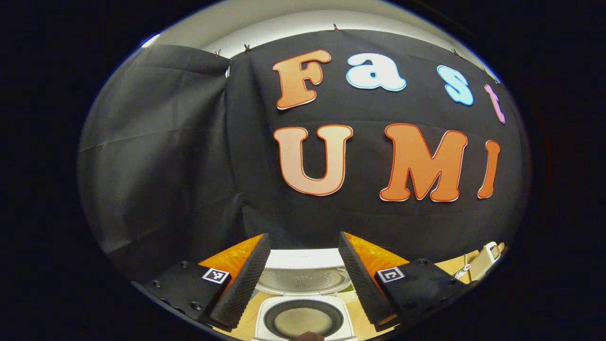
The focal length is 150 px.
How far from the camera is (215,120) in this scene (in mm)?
635

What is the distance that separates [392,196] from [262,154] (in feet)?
1.898

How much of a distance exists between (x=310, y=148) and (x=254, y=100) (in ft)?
1.354

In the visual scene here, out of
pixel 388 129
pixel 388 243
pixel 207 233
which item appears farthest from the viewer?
pixel 207 233

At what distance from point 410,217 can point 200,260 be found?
3.119ft

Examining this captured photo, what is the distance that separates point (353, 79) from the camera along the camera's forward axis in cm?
43.5

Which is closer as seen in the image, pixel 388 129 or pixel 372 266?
pixel 372 266

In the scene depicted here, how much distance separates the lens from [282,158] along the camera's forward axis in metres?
0.605

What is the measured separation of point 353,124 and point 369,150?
111mm

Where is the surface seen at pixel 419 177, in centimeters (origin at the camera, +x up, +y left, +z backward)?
(-1.6, -38.7, -39.4)

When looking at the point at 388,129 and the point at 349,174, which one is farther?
the point at 349,174

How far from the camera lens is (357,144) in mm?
471

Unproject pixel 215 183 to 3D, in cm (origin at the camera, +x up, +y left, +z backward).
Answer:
(-5.8, 42.5, -64.8)

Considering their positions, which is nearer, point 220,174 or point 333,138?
point 333,138

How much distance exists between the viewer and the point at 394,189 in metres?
0.439

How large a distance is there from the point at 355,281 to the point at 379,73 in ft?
2.103

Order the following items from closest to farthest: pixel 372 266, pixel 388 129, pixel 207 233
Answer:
pixel 372 266 → pixel 388 129 → pixel 207 233

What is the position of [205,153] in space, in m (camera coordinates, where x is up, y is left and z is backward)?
(0.104, 0.451, -0.591)

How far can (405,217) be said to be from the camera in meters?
0.432

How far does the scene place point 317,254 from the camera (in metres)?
0.213

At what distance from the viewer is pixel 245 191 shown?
2.512 ft

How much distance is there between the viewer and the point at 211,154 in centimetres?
62.3

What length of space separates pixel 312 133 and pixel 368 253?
0.499 meters
